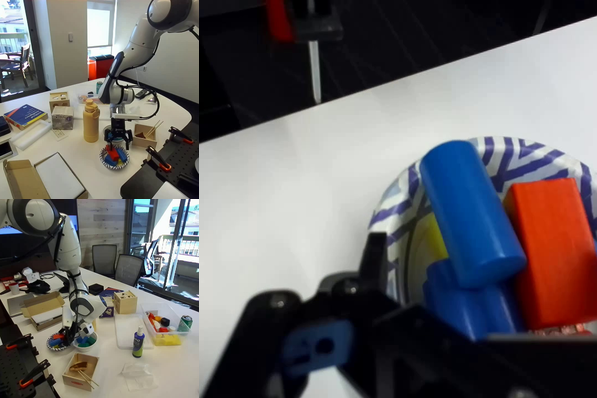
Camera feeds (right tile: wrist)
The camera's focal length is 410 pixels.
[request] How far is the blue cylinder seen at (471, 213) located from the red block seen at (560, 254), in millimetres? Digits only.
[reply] 40
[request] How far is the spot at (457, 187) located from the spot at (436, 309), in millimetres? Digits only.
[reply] 56
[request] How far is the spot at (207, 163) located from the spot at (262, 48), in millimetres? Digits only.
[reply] 1113
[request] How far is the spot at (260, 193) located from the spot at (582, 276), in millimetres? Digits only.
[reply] 165
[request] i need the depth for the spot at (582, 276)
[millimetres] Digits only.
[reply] 160
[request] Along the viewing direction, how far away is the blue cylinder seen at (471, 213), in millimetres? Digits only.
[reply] 170
